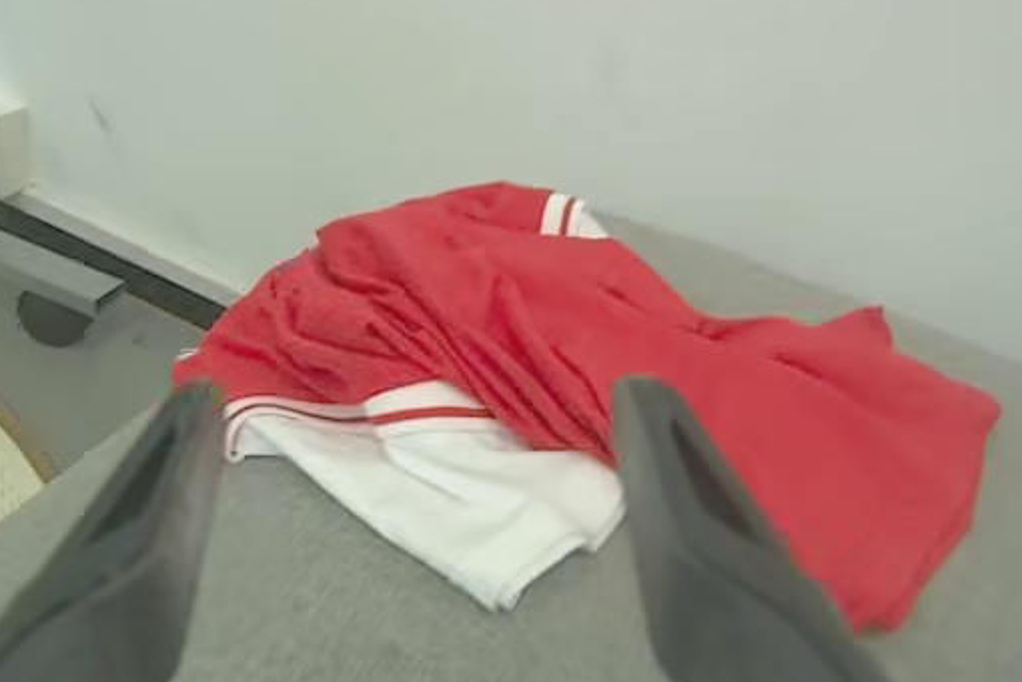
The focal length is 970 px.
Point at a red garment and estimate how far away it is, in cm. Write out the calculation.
Position in the image: (471, 291)
Opposite edges: (293, 261), (972, 503)
Size in pixels = √((972 − 293)² + (503 − 261)²) = 721 px
True size ≈ 27.0 cm
Distance = focal length × true size ÷ size in pixels = 970 × 27.0 ÷ 721 = 36.3 cm
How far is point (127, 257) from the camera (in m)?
0.940
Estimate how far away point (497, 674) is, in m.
0.279
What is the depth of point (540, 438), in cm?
33.3
